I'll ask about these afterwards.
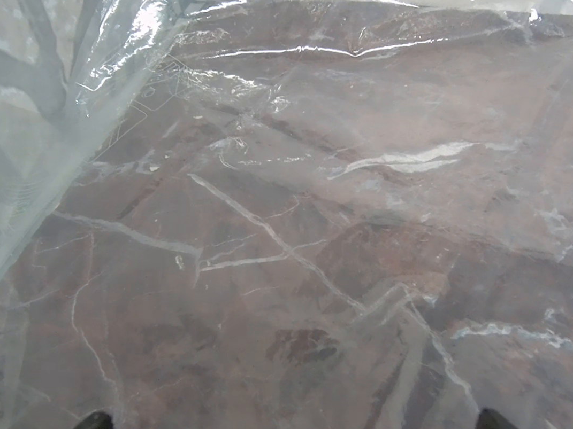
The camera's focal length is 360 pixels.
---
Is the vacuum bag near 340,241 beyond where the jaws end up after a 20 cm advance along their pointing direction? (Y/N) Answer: N.
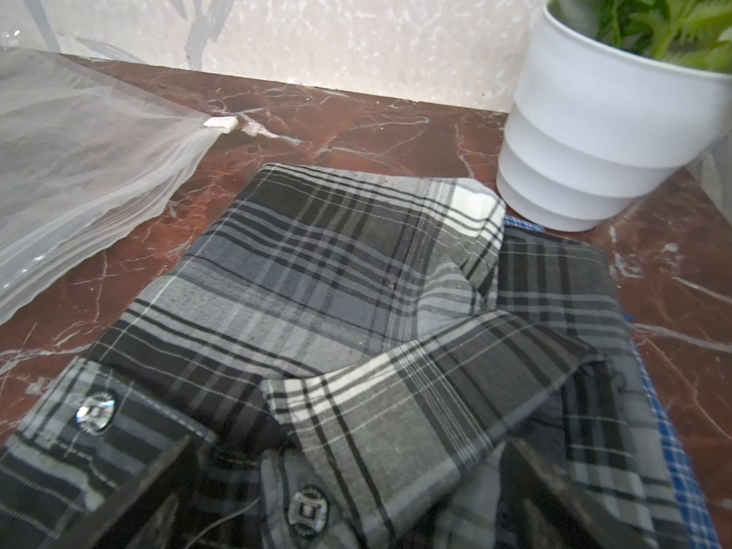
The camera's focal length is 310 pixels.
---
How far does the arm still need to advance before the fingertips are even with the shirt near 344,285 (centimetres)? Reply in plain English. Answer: The gripper's remaining advance to be level with the shirt near 344,285 is 7.8 cm.
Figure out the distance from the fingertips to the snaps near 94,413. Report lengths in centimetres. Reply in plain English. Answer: The distance separating the snaps near 94,413 from the fingertips is 9.3 cm.
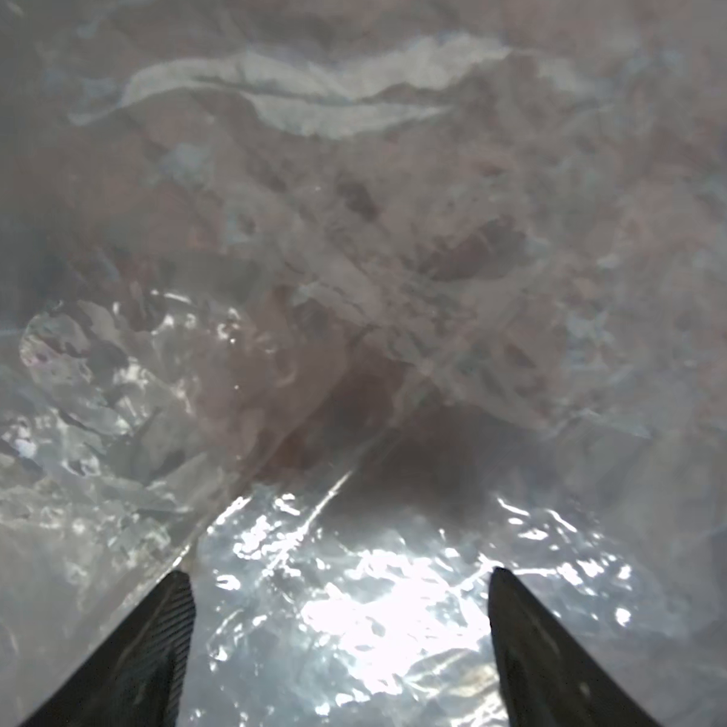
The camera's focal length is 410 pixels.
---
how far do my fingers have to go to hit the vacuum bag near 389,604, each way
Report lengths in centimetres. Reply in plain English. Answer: Relative to the gripper's fingertips, the vacuum bag near 389,604 is positioned 1.3 cm right, 1.6 cm down and 0.7 cm forward.
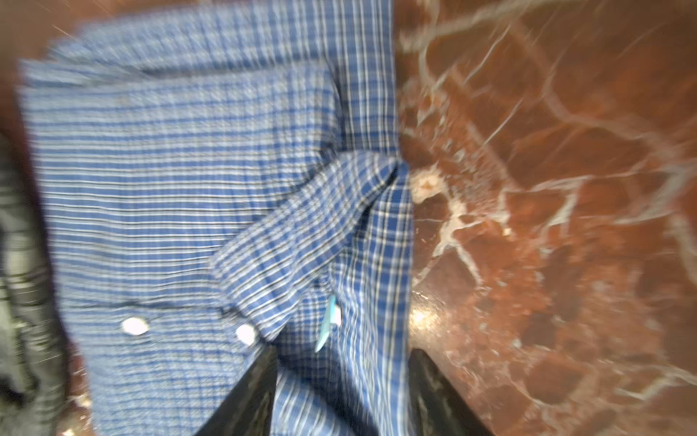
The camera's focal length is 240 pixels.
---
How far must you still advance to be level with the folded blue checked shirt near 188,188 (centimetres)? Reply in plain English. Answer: The folded blue checked shirt near 188,188 lies ahead of the gripper tips, along the gripper axis, by 5.9 cm.
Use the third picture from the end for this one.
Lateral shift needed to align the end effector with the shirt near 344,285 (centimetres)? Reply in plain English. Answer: For the fingers to line up with the shirt near 344,285, the hand should shift 0.3 cm left.
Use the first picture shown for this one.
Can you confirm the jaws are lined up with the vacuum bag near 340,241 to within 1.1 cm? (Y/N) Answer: N.
